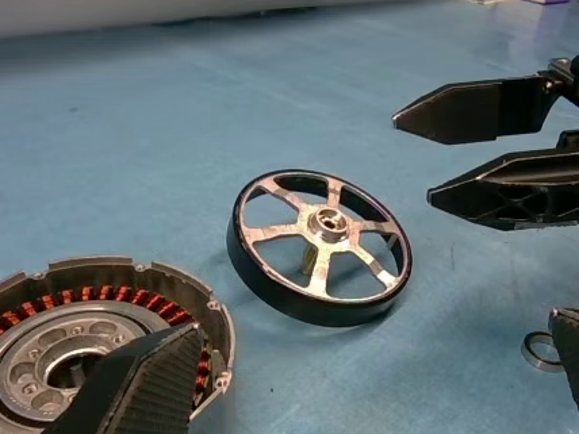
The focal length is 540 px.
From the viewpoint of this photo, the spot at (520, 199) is 18.9 cm away.
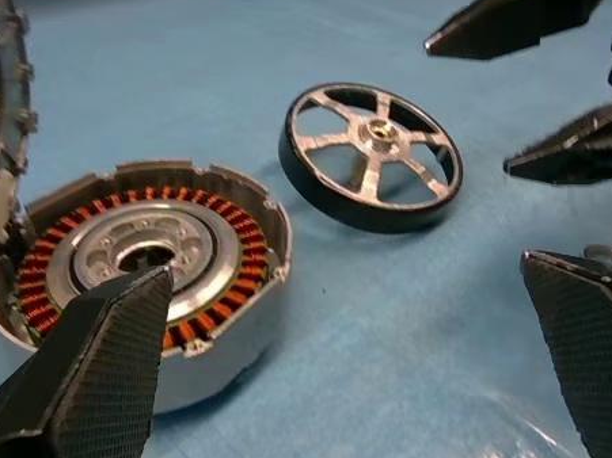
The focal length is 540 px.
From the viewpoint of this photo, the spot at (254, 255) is 18.5 cm away.
